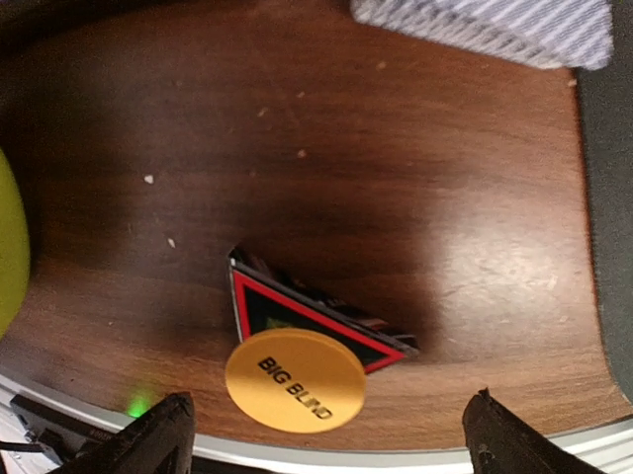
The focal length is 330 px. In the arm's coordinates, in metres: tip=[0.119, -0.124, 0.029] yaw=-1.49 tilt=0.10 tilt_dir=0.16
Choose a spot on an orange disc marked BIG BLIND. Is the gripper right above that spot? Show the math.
Orange disc marked BIG BLIND: at (295, 380)
Going straight down, the gripper lands at: (329, 390)
Error right in the image ≈ -0.012 m
Error up in the image ≈ 0.005 m
Image right, in the arm's axes = (cos(yaw), sin(yaw)) = (cos(-1.49), sin(-1.49)) = (0.081, -0.997)
Image up, in the arm's axes = (-sin(yaw), cos(yaw)) = (0.997, 0.081)
Move = error right × image right + error up × image up = -0.012 × (0.081, -0.997) + 0.005 × (0.997, 0.081) = (0.004, 0.012) m
Goal = tip + move = (0.119, -0.124) + (0.004, 0.012) = (0.123, -0.112) m
Length of the move = √(0.004² + 0.012²) = 0.013 m
Lined up (within 0.02 m)? 0.013 < 0.02, so yes
